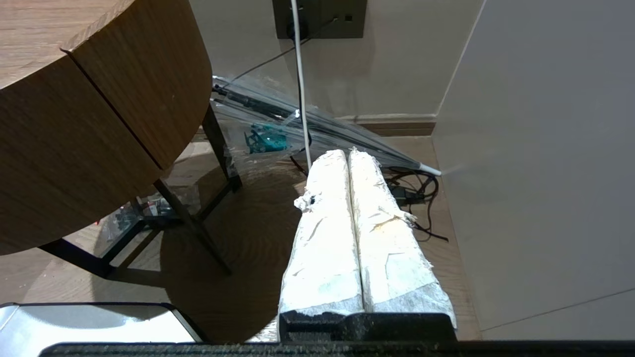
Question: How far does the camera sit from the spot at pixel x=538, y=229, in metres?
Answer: Maybe 0.466 metres.

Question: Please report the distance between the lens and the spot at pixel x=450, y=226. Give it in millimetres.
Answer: I'd say 763 millimetres.

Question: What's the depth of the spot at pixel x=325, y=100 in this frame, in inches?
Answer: It's roughly 31.9 inches from the lens.

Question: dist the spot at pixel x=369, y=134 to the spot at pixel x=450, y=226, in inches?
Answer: 11.8 inches or so.

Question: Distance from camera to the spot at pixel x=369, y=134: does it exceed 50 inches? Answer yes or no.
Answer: no

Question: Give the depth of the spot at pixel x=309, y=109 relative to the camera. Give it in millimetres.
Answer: It's 791 millimetres away.

